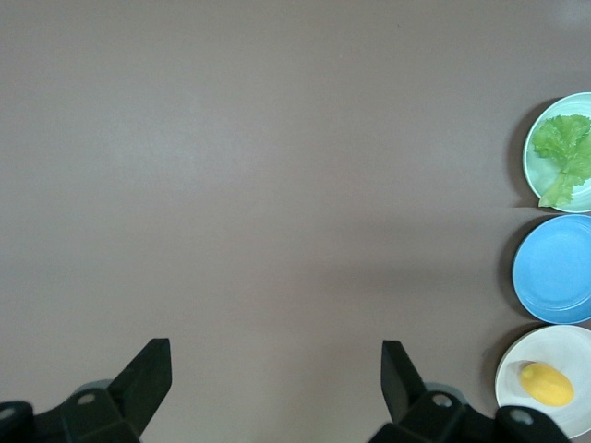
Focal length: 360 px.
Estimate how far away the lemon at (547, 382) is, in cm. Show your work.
True size ≈ 6.4 cm
Opposite edges: (536, 400), (556, 370)
Apparent size = √((556 - 536)² + (400 - 370)²) = 36 px
Distance from the camera = focal length · true size / apparent size = 360 · 6.4 / 36 = 64.0 cm
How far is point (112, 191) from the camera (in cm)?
62.0
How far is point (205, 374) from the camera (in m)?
0.67
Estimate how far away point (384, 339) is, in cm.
66.1
